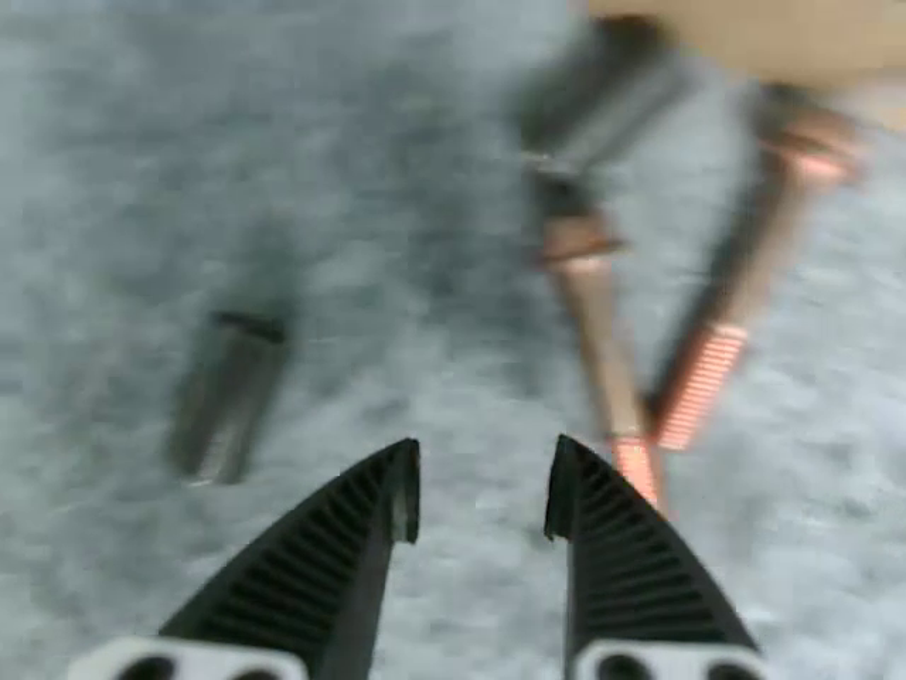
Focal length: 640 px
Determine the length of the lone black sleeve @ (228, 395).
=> Around 0.039 m.
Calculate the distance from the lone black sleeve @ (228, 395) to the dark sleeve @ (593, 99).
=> Around 0.095 m.
